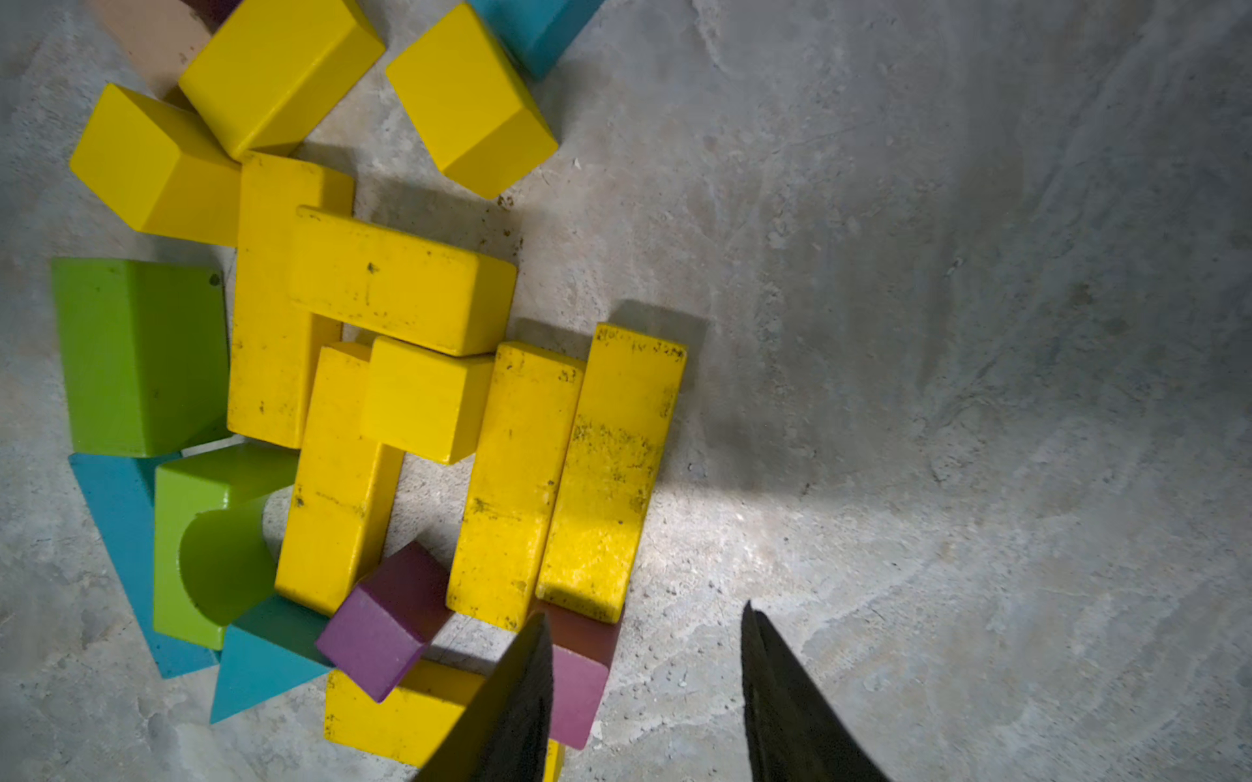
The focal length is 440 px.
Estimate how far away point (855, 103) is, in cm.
13.8
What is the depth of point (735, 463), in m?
0.15
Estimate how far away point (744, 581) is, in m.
0.16
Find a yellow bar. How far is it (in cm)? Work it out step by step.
Pixel: (536, 378)
Edge pixels: (481, 620), (543, 350)
Size in the image = sqrt((543 - 481)**2 + (620 - 350)**2) = 277 px
Actual size ~ 9.2 cm
Depth = focal length * actual size / size in the image = 440 * 9.2 / 277 = 14.6 cm
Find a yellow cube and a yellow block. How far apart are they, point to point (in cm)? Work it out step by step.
Yellow cube: at (150, 161), depth ~ 13.3 cm
Yellow block: at (463, 93), depth ~ 12.2 cm
Offset in the image plane ~ 10.0 cm
Depth offset = 13.3 - 12.2 = 1.1 cm
Straight-line distance = sqrt(offset in the image plane**2 + depth offset**2) = sqrt(10.0**2 + 1.1**2) = 10.1 cm
